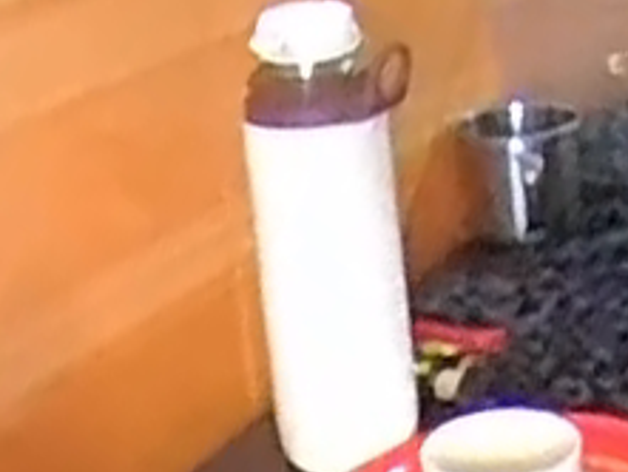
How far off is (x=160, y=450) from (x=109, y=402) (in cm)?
4.1

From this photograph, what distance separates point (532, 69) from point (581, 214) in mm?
320

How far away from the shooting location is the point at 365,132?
30.88 inches

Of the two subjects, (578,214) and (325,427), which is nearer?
(325,427)

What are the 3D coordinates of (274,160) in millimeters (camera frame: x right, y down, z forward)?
(-18, -35, 813)

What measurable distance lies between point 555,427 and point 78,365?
29.7 cm

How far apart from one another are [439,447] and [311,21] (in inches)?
7.83

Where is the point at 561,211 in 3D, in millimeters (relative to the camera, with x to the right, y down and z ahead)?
(160, -15, 1129)

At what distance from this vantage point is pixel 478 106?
119.7 centimetres

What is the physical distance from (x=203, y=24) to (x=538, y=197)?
12.32 inches

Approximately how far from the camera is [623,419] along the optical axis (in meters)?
0.842

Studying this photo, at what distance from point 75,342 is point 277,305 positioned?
0.125 m

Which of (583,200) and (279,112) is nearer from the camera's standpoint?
(279,112)

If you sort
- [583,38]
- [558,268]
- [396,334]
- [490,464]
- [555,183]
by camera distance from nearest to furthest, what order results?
[490,464] < [396,334] < [558,268] < [555,183] < [583,38]

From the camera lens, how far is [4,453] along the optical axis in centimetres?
95.2

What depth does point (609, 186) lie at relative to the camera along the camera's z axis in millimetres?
1176

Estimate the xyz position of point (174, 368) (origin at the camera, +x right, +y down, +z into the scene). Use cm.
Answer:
(-7.3, 7.0, 94.4)

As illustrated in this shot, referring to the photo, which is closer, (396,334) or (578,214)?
(396,334)

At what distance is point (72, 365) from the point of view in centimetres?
93.5

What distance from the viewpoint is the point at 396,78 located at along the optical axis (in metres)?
0.797

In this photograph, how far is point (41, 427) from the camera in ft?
3.117

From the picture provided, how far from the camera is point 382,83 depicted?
0.802 m

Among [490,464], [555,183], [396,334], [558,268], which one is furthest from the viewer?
[555,183]
